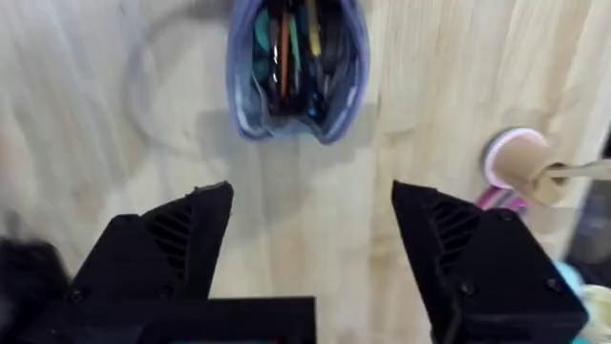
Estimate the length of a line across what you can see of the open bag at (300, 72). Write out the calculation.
Actual size ≈ 10.6 cm
Edges: (225, 72), (368, 72)
Size in the image = 368 − 225 = 143 px
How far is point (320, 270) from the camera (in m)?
0.479
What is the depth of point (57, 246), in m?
0.403
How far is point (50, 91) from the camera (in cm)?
32.9
